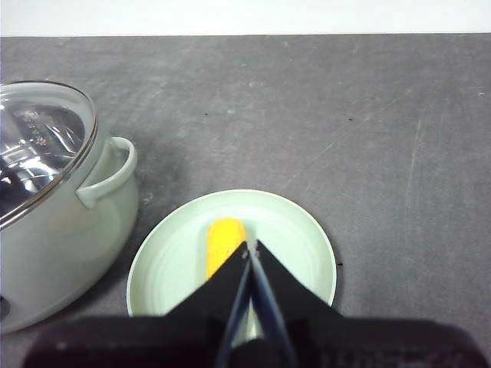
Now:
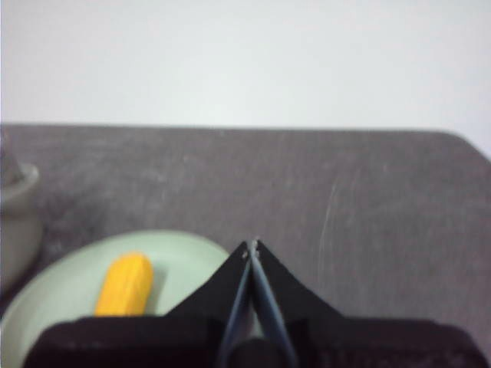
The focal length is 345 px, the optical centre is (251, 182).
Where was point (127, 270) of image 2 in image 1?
[226, 237]
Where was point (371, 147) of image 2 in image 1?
[463, 62]
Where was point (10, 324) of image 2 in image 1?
[133, 285]
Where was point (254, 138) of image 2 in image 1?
[323, 51]
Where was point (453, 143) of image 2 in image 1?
out of view
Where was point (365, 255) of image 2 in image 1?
[455, 214]
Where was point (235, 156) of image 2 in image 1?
[305, 79]
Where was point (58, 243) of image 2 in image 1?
[150, 193]
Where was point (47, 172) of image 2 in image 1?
[117, 103]
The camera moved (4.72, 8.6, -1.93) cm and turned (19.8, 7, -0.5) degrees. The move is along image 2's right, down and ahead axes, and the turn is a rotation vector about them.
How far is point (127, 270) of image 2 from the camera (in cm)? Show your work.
In image 1: (226, 237)
Lens distortion: small
Corrected for the turn = (226, 237) rotated by (-19.8, -7, 0.5) degrees = (175, 374)
Parallax in y = 374 − 270 = 104 px
Pixels from centre = 374 − 182 = 192 px
Depth = (focal length × move down − pixels from centre × move ahead) / parallax = (345 × 8.6 − 192 × (-1.93)) / 104 = (2967 − (-370.56)) / 104 = 3337.56 / 104 = 32.1 cm
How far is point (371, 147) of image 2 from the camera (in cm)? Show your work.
In image 1: (463, 62)
Lens distortion: small
Corrected for the turn = (463, 62) rotated by (-19.8, -7, 0.5) degrees = (400, 191)
Parallax in y = 191 − 147 = 44 px
Pixels from centre = 191 − 182 = 9 px
Depth = (focal length × move down − pixels from centre × move ahead) / parallax = (345 × 8.6 − 9 × (-1.93)) / 44 = (2967 − (-17.37)) / 44 = 2984.37 / 44 = 67.8 cm
